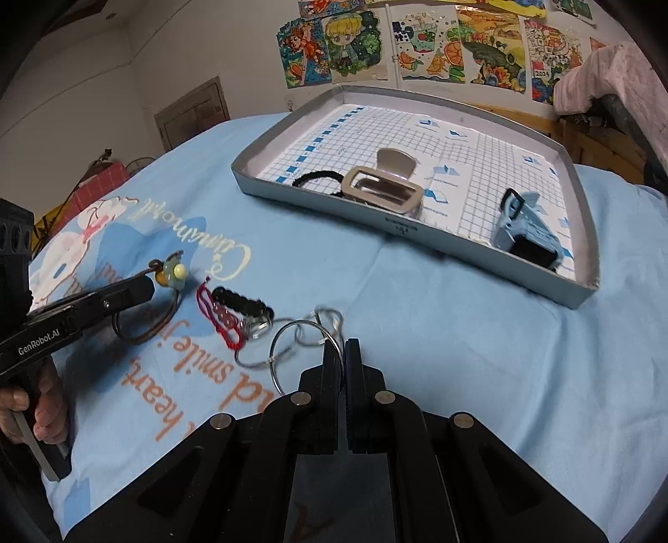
Input: In this picture, how far from the camera is pixel [157, 437]? (in centimetres) Leave out the unit.
Output: 9.8
Input: How far is pixel [299, 134] from where the picture was taken? (in centimetres) Leave out the unit.
Output: 29.4
Input: Is the camera more than 7 centimeters away from pixel [538, 342]?
Output: Yes
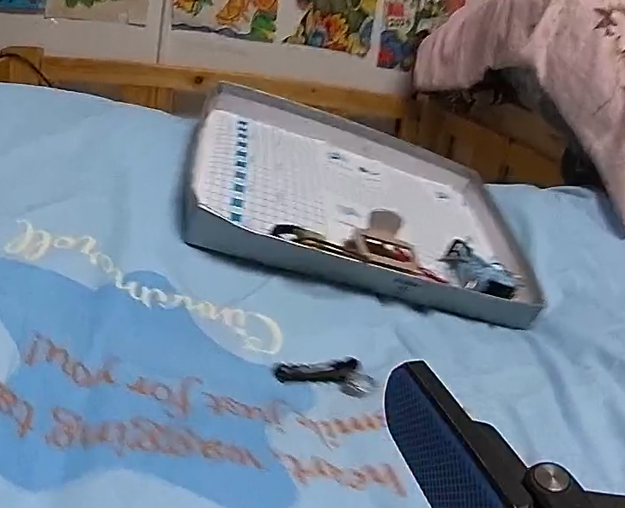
Input: In this picture, how far from the camera is pixel [452, 260]? (in centimetres) Leave out the unit.
Output: 50.5
Input: How far is pixel [185, 501] from where the picture was taken? (in centimetres) Leave out the unit.
Output: 19.6
Input: Is the camera more than 100 centimeters away from pixel [314, 186]?
Output: No
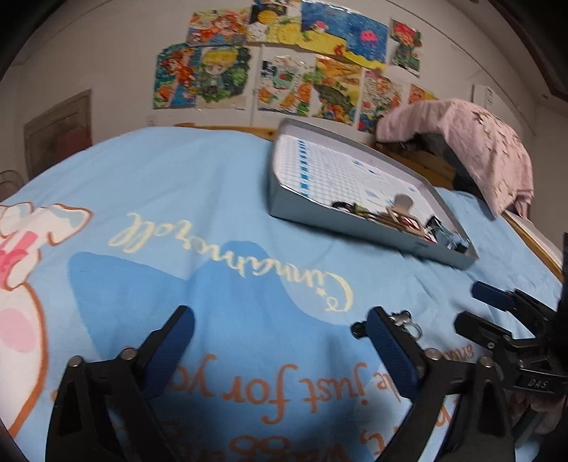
Input: In this picture, how far from the camera is pixel [299, 270]? (in centimetres) Leave out the unit.
Output: 17.8
Input: How far is pixel [417, 284] from where the picture was taken? (in centimetres) Leave out the unit.
Output: 20.1
Input: Is the camera more than 67 centimeters away from pixel [187, 102]?
Output: Yes
